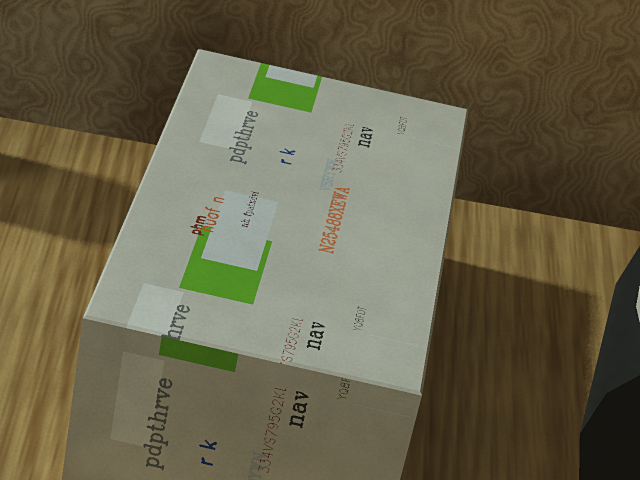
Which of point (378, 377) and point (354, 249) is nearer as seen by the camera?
point (378, 377)

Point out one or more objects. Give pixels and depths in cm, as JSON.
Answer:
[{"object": "box", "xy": [269, 285], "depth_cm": 57.8}]

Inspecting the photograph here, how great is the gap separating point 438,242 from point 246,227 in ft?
0.20

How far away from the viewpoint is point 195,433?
567 mm

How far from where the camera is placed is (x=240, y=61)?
686mm

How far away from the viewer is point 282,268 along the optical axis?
586 millimetres

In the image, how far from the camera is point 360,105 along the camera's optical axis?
0.68m

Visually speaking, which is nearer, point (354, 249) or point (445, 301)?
point (354, 249)

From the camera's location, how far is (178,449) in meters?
0.57

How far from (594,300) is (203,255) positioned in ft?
0.62

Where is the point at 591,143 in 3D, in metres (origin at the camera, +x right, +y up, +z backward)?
(0.115, 0.041, -0.819)

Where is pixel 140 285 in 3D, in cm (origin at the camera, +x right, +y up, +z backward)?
(-5.2, -1.3, -56.6)

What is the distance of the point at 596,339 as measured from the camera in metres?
0.70

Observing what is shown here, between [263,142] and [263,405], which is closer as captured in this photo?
[263,405]

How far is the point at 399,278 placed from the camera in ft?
1.94

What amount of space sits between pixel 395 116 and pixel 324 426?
0.15 meters

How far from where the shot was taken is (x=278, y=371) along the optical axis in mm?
551

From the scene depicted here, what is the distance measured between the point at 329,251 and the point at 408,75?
0.731ft
